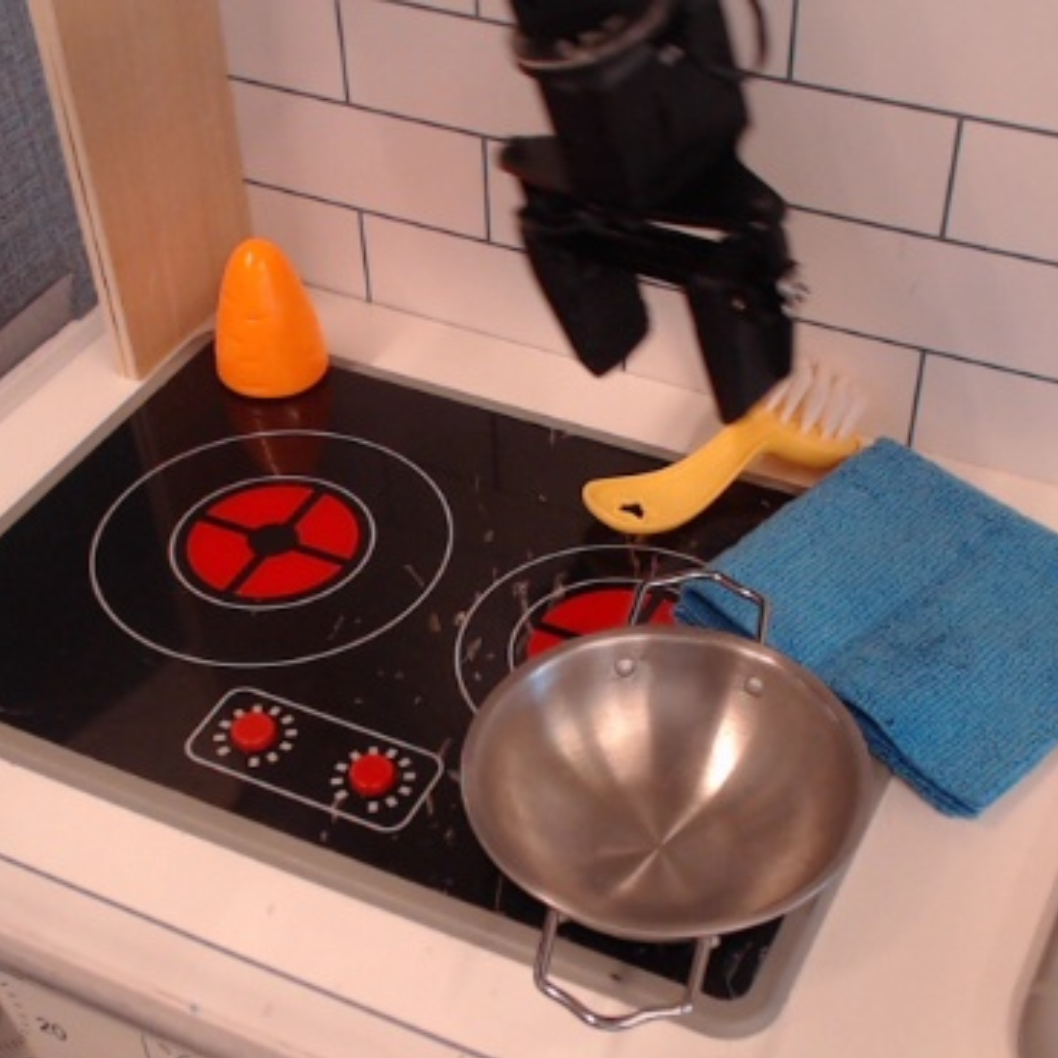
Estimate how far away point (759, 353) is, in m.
0.48
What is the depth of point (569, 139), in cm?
45.6
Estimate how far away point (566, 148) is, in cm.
46.0
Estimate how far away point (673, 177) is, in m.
0.46
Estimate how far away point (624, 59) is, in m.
0.43
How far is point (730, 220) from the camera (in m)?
0.44
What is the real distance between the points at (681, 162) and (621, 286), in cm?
6.4
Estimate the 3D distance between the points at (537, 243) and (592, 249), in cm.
1.6
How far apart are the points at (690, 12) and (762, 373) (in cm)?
9.7
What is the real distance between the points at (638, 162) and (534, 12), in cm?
4.5
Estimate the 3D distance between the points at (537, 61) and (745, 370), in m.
0.10
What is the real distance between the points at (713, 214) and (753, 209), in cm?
1.0
